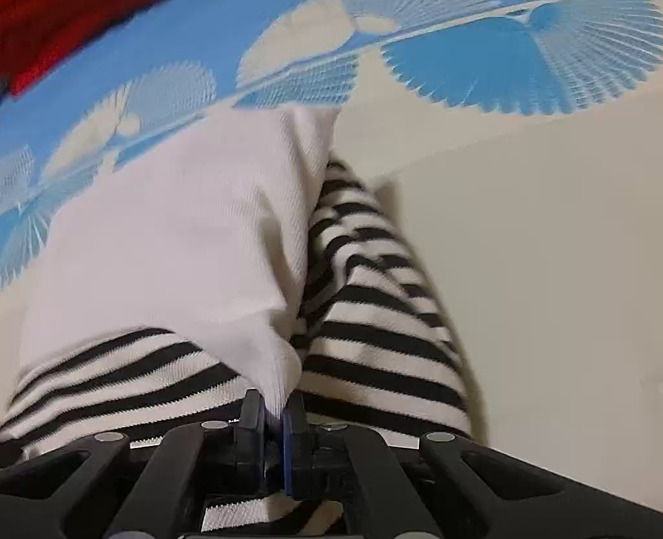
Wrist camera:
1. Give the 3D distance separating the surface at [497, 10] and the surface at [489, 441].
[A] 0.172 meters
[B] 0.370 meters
[B]
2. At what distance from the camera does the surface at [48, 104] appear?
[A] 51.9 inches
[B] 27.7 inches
[B]
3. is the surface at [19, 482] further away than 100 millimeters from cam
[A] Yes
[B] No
[B]
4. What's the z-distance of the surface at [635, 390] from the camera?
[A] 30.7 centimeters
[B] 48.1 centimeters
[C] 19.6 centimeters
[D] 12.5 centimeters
[C]
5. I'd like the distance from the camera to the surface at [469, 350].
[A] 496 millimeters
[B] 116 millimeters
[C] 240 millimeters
[C]
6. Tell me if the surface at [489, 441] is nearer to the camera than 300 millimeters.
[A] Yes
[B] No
[A]
